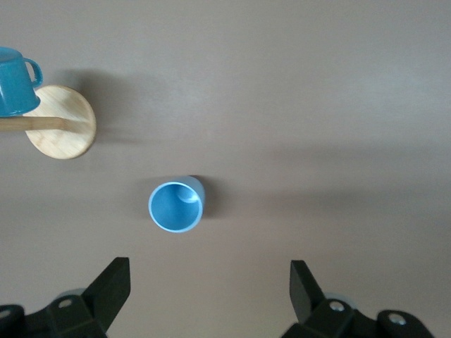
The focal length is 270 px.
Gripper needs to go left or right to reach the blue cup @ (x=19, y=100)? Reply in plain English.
In the photo, the blue cup @ (x=19, y=100) is found to the left of the gripper.
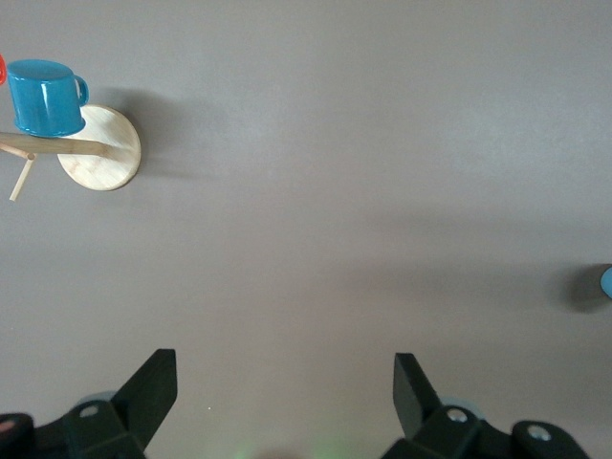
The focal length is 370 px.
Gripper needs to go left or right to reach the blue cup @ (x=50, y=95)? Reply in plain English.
In the photo, the blue cup @ (x=50, y=95) is found to the left of the gripper.
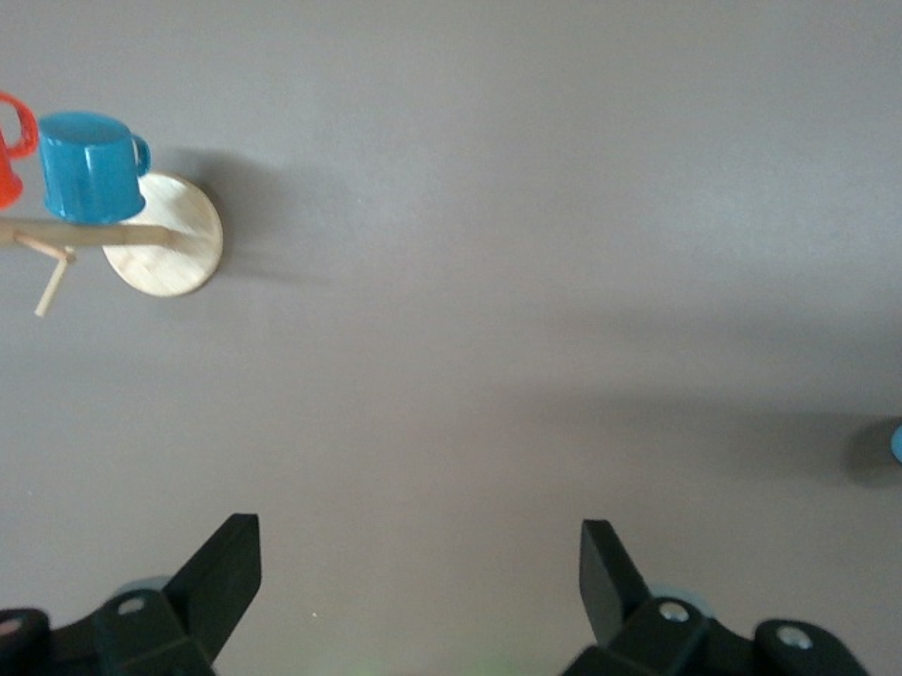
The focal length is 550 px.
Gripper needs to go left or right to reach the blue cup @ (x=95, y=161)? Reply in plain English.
In the photo, the blue cup @ (x=95, y=161) is found to the left of the gripper.
